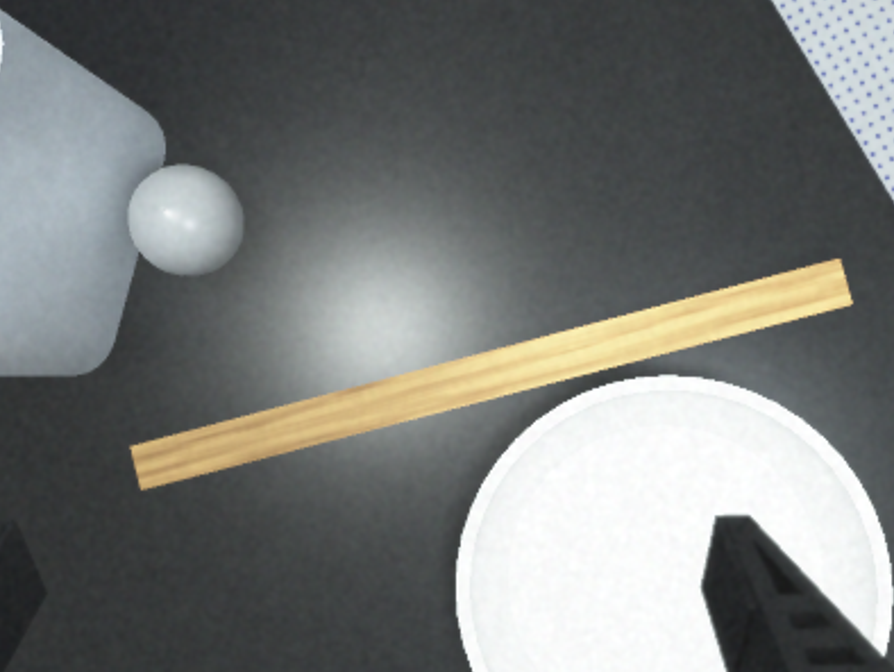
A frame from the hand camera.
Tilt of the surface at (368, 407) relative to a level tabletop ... 0 deg
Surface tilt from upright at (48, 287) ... 0 deg
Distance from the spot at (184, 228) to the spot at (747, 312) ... 20.1 centimetres
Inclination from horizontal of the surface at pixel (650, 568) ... 0 deg
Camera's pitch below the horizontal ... 83 deg
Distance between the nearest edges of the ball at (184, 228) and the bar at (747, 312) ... 5.5 centimetres
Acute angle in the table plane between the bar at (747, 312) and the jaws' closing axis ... 14 deg
